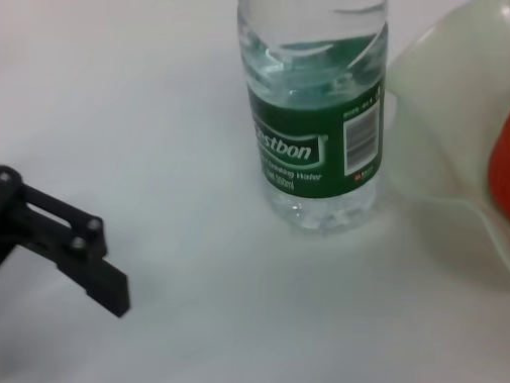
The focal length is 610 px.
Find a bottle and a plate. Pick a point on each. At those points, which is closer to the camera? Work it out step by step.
Bottle: pixel (319, 121), depth ≈ 25.0 cm
Plate: pixel (450, 131), depth ≈ 31.2 cm
Comparison: 25.0 < 31.2
Closer: bottle
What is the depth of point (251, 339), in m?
0.276
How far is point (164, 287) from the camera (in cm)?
30.3
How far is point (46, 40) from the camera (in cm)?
47.7
